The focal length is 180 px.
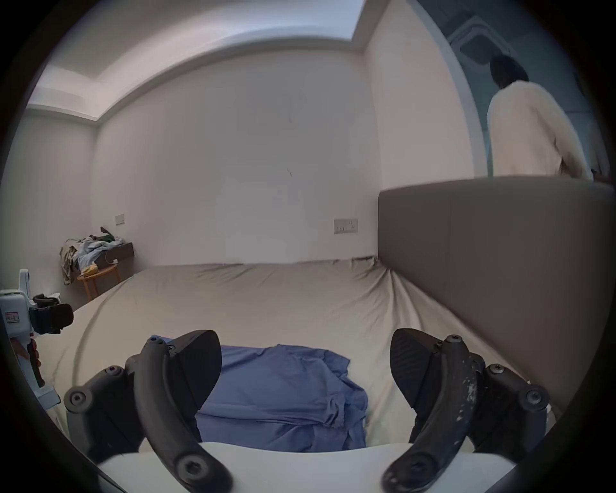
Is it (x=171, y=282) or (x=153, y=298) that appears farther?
(x=171, y=282)

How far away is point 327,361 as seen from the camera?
42.7cm

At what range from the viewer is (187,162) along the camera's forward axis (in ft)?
3.73

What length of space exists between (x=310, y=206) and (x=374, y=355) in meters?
1.03

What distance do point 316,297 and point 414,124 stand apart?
103.5 cm

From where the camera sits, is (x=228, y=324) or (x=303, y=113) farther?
(x=303, y=113)

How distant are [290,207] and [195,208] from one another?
0.75 m

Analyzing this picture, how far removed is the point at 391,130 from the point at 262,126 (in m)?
0.90

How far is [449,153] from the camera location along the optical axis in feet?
1.77

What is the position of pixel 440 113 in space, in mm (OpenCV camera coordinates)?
(583, -591, 516)

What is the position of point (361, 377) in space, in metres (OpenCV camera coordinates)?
(0.132, 0.323, 0.365)

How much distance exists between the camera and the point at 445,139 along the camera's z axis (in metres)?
0.54

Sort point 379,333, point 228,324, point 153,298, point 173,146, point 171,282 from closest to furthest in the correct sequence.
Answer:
point 379,333
point 228,324
point 153,298
point 171,282
point 173,146

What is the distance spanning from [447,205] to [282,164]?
104.2 cm

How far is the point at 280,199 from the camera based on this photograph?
1.24 meters

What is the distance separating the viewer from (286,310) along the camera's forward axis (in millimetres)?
708

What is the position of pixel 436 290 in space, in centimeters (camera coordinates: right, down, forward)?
(53.8, 18.2, 62.5)

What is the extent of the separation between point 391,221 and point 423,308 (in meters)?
0.58

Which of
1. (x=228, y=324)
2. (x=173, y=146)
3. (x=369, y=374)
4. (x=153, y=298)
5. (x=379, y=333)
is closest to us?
(x=369, y=374)

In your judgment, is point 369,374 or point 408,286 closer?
point 369,374

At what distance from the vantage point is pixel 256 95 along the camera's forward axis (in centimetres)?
104.8

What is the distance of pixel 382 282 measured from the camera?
90.3 centimetres

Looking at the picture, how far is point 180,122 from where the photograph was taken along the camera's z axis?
3.432 ft
